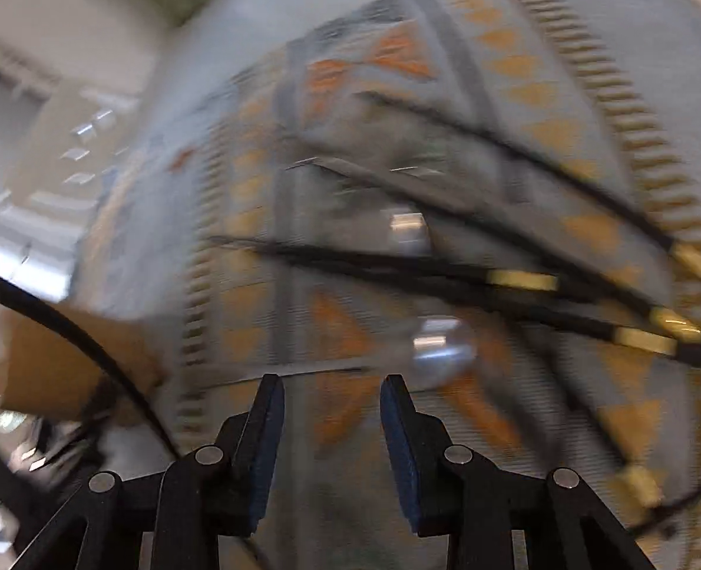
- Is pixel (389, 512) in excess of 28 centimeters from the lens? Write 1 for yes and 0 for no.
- 0
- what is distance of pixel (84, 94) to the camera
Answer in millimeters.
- Maybe 556 millimeters.
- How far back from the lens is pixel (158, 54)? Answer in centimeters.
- Pixel (158, 54) sits about 62.6 centimeters away.
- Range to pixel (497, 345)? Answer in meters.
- Roughly 0.138 meters.
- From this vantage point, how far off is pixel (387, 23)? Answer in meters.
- 0.246 meters or so.
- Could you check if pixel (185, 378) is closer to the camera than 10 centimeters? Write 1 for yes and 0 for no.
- 0
